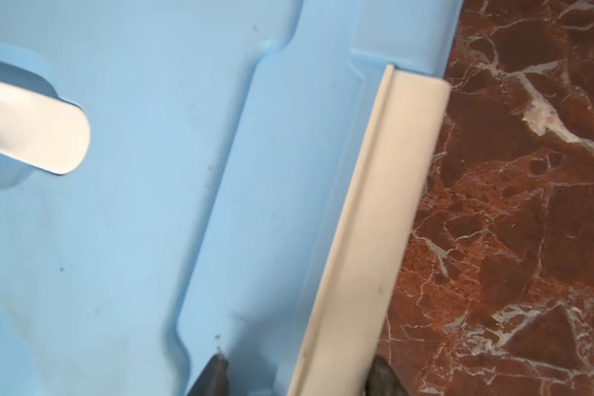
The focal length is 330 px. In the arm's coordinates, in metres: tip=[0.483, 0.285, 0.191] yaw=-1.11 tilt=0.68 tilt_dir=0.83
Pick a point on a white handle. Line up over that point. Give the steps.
White handle: pixel (27, 125)
Where the gripper would land: (288, 370)
Gap right in the picture ≈ -0.104 m
Gap up in the picture ≈ 0.075 m
Picture right, in the arm's axes = (cos(yaw), sin(yaw)) = (cos(-1.11), sin(-1.11)) = (0.445, -0.896)
Picture up, in the arm's axes = (-sin(yaw), cos(yaw)) = (0.896, 0.445)
Move = gap right × picture right + gap up × picture up = -0.104 × (0.445, -0.896) + 0.075 × (0.896, 0.445) = (0.021, 0.127) m
Target = tip + move = (0.483, 0.285) + (0.021, 0.127) = (0.504, 0.412) m
Length of the move = √(0.021² + 0.127²) = 0.129 m
Lined up to begin with (within 0.02 m)? 0.129 ≥ 0.02, so no
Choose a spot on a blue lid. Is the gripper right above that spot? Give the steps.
Blue lid: pixel (214, 13)
Where the gripper would land: (288, 370)
Gap right in the picture ≈ -0.025 m
Gap up in the picture ≈ 0.106 m
Picture right, in the arm's axes = (cos(yaw), sin(yaw)) = (cos(-1.11), sin(-1.11)) = (0.445, -0.896)
Picture up, in the arm's axes = (-sin(yaw), cos(yaw)) = (0.896, 0.445)
Move = gap right × picture right + gap up × picture up = -0.025 × (0.445, -0.896) + 0.106 × (0.896, 0.445) = (0.084, 0.070) m
Target = tip + move = (0.483, 0.285) + (0.084, 0.070) = (0.567, 0.355) m
Length of the move = √(0.084² + 0.070²) = 0.109 m
Lined up (within 0.02 m)? 0.109 ≥ 0.02, so no
